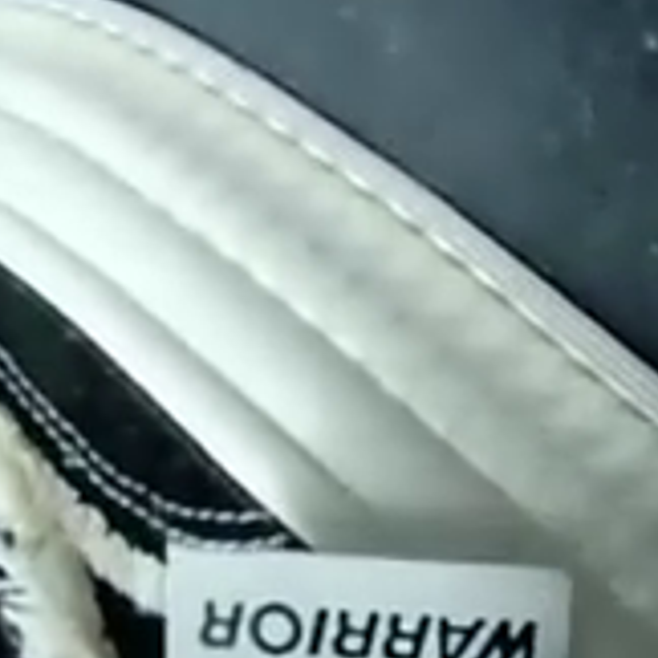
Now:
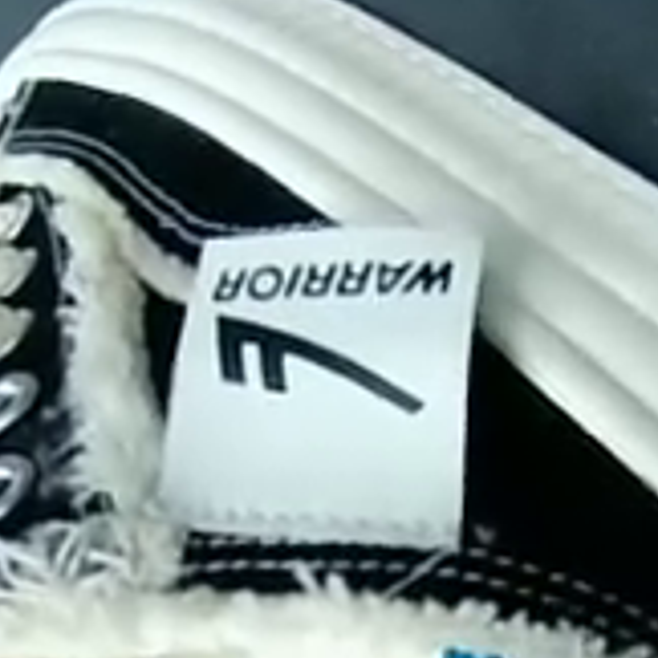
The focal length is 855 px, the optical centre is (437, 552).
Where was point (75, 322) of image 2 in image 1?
[13, 604]
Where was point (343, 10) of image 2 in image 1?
[281, 114]
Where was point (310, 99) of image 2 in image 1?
[257, 296]
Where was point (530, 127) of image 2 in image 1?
[565, 343]
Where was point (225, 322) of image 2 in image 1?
out of view
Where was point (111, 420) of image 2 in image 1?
out of view
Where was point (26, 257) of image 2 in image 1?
out of view
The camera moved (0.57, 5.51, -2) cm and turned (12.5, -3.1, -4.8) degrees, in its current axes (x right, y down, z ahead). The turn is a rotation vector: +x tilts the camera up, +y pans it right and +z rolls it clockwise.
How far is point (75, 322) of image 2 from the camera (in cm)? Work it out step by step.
In image 1: (13, 604)
Lens distortion: too large to triangulate
Depth by eye ≈ 11.0 cm
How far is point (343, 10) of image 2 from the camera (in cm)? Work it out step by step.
In image 1: (281, 114)
Lens distortion: too large to triangulate
Depth by eye ≈ 11.4 cm
